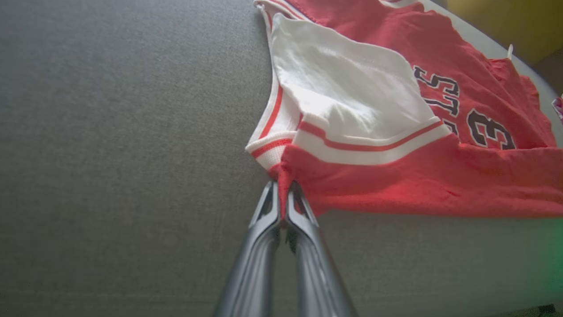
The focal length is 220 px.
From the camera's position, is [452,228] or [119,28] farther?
[452,228]

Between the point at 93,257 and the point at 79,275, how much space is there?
0.035 feet

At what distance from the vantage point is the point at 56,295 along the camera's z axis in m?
0.094

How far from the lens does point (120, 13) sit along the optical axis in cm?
14.0

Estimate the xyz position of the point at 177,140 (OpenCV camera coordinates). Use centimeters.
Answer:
(-6.0, -1.1, 12.5)

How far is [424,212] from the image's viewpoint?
0.532ft

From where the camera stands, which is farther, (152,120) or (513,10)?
(513,10)

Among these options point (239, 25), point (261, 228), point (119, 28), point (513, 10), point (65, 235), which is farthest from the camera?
point (513, 10)

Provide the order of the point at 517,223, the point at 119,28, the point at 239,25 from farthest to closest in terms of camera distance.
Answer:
the point at 517,223 > the point at 239,25 > the point at 119,28

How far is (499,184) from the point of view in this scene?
19.4cm

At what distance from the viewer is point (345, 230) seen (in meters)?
0.146

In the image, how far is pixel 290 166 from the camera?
0.100 meters

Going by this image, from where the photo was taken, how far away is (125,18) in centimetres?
14.0

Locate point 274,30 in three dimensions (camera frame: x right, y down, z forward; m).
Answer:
(-0.005, -0.095, 0.164)

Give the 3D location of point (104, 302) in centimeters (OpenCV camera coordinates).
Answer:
(-8.8, 7.1, 10.0)

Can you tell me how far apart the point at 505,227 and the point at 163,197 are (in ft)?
0.992

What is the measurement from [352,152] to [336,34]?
10.3 cm

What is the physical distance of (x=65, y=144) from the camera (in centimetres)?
10.7

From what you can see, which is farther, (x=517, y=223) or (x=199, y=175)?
(x=517, y=223)

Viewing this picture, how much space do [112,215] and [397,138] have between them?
0.598ft

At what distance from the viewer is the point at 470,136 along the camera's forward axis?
0.678 ft

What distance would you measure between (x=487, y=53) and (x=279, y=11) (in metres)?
0.345

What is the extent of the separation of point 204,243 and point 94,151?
7.5 centimetres
